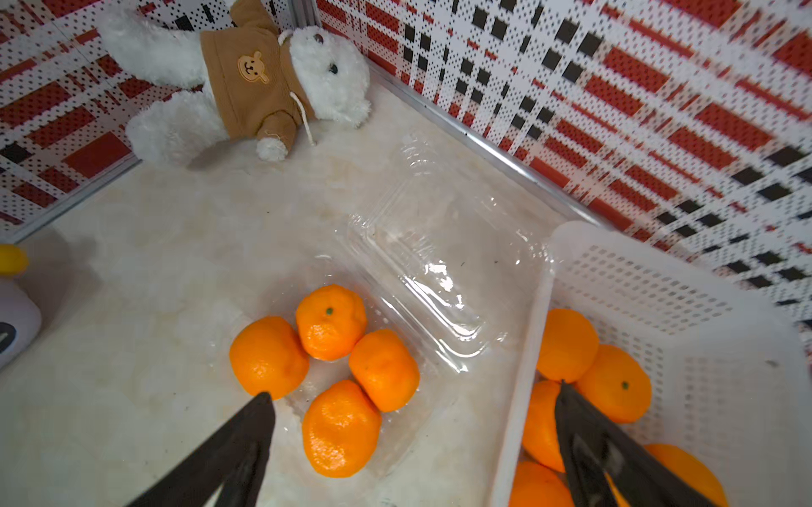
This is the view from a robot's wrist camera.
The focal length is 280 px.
<question>To line the hand up with the orange @ [342, 418], how far left or right, and how far up or down?</question>
<answer>2.5 inches to the left, 6.4 inches down.</answer>
<question>How much space is there between your fingertips and the small round bright-orange fruit @ [269, 358]?</question>
<answer>8.9 inches.</answer>
<question>Looking at this frame, how far are the fingertips from the white perforated plastic basket @ [717, 352]?</question>
<answer>16.7 inches.</answer>
<question>What advance is still needed to bring the fingertips level with the orange @ [342, 418]?</question>
<answer>4.3 inches.</answer>
